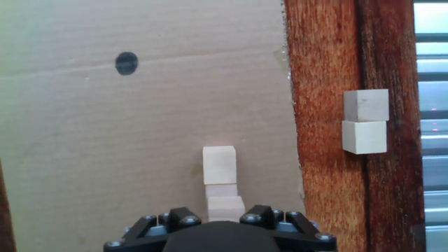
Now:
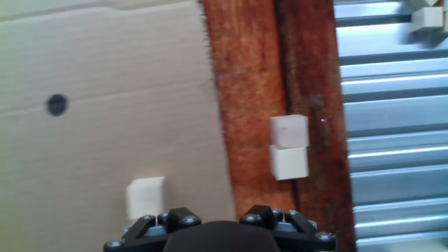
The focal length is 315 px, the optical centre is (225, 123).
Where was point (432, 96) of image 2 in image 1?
out of view
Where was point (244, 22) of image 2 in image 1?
out of view
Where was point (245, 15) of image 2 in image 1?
out of view
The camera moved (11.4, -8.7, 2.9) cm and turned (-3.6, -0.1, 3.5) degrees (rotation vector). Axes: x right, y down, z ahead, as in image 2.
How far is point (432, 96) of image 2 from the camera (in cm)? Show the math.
Same point in image 1: out of view, so can't triangulate
Depth ≈ 30.0 cm
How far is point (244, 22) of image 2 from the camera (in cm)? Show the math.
Same point in image 1: out of view, so can't triangulate
Depth ≈ 27.8 cm
